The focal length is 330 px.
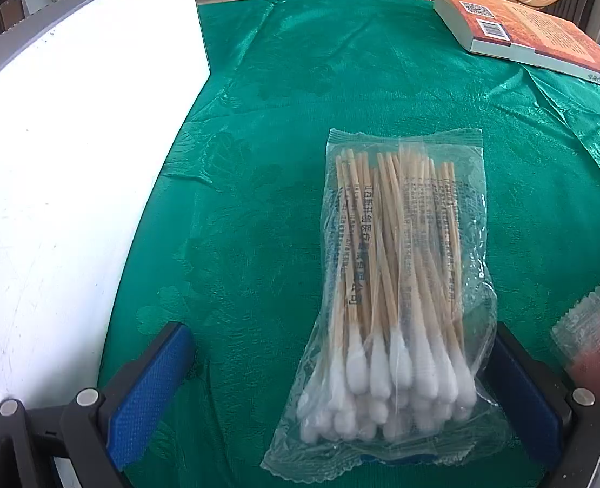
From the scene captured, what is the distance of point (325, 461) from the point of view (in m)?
0.08

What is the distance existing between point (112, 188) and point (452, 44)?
0.29m

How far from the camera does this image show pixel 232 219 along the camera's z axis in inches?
5.72

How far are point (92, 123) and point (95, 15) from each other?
44mm

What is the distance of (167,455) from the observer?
0.09m

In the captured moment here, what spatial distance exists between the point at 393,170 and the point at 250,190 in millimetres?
71

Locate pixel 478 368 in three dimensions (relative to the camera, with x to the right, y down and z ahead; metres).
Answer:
(0.048, 0.035, 0.078)

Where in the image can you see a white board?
[32,183]

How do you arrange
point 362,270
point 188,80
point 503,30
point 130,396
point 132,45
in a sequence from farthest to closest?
point 503,30
point 188,80
point 132,45
point 362,270
point 130,396

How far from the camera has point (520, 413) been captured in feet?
0.22

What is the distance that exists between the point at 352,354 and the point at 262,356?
0.130 ft

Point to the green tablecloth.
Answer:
(275, 183)

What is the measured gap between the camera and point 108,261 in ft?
0.41

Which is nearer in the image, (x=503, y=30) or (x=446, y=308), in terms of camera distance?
(x=446, y=308)

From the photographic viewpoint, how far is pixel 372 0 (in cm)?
31.1

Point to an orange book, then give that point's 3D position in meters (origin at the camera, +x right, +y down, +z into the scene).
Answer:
[534, 34], at (0.224, -0.205, 0.216)

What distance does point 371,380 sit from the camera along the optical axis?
7.9cm

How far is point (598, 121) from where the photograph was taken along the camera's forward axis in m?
0.17

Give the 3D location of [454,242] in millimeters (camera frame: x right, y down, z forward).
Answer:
(47, 0, 95)

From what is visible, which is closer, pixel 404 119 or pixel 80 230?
pixel 80 230
